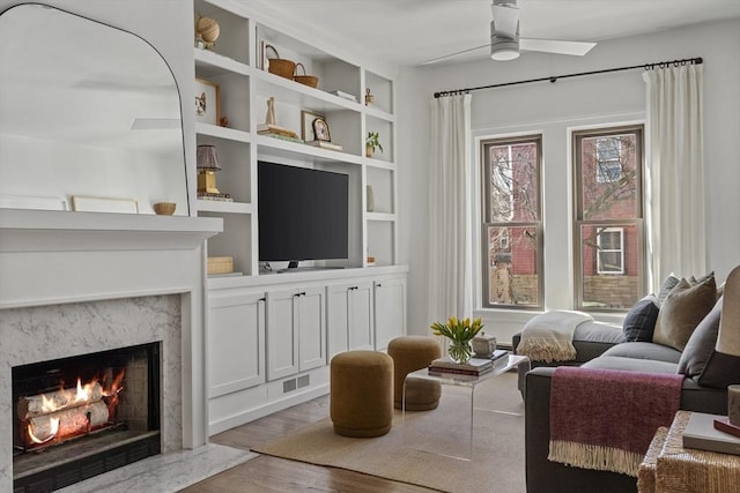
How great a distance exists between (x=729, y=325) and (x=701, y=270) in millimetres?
3074

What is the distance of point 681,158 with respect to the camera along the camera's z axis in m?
5.04

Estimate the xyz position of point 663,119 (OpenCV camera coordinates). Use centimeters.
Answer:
(235, -102, 510)

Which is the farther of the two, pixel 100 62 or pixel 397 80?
pixel 397 80

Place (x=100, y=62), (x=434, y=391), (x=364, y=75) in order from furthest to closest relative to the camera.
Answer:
(x=364, y=75) → (x=434, y=391) → (x=100, y=62)

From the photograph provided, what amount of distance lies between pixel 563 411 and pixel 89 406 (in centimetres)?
234

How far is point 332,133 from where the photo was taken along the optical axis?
226 inches

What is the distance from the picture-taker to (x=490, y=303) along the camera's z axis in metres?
6.13

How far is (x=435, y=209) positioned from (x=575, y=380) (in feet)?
11.9

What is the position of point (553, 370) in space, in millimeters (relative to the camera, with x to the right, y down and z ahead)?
(791, 534, 2742)

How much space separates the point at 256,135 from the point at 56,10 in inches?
63.8

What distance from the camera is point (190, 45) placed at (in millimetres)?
3637

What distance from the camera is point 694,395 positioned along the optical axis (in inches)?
96.8

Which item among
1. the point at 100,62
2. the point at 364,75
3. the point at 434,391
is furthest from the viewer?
the point at 364,75

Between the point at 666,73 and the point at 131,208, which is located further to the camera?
the point at 666,73

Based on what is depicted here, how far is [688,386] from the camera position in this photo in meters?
2.49

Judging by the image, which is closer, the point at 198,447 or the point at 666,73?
the point at 198,447

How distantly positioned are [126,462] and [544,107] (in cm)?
441

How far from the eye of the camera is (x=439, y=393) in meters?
4.53

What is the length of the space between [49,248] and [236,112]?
1.87 meters

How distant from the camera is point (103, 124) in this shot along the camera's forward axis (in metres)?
3.12

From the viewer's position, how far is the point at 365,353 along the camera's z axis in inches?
156

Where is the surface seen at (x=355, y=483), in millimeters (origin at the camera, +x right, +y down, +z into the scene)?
(-71, 1157, 3100)
